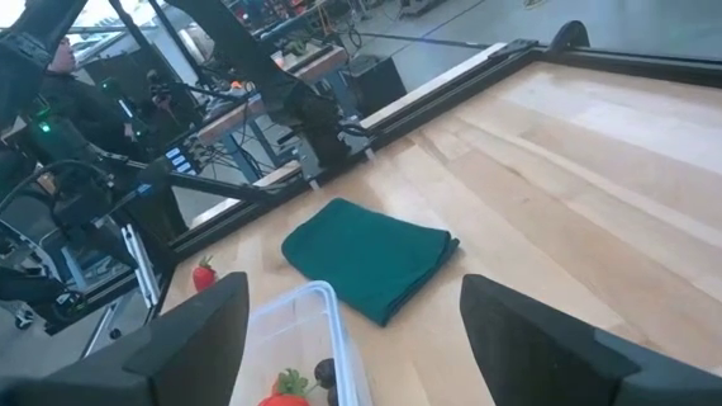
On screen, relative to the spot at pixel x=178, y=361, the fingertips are higher.
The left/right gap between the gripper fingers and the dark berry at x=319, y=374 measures 0.014 m to the left.
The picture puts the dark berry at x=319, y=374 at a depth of 0.337 m.
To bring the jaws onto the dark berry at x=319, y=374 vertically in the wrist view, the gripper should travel 0.178 m down.
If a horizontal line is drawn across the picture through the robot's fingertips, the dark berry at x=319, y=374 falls below it.
